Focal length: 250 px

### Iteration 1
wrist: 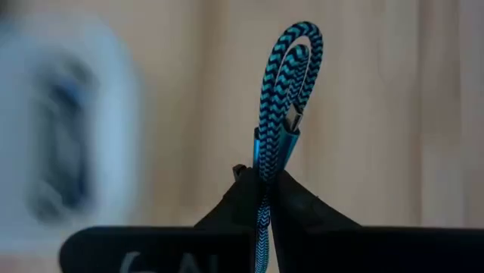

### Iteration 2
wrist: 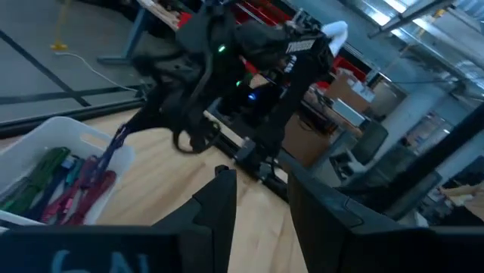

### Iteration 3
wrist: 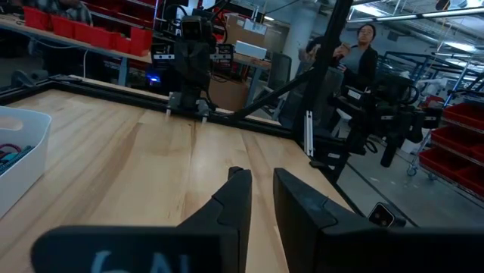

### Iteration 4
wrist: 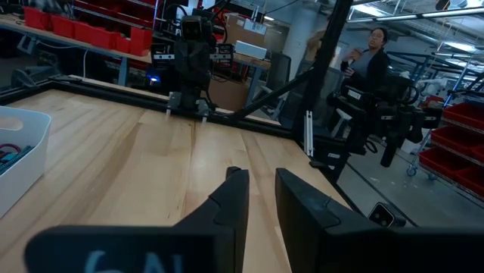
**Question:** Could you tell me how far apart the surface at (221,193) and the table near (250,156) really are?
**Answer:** around 0.548 metres

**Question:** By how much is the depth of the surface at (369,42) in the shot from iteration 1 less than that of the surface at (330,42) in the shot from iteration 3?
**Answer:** 0.407 metres

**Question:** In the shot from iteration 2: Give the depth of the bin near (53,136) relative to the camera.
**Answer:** around 0.402 metres

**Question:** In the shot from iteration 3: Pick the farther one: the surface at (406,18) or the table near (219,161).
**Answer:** the surface at (406,18)

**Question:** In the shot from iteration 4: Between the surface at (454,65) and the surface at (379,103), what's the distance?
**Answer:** around 4.649 metres

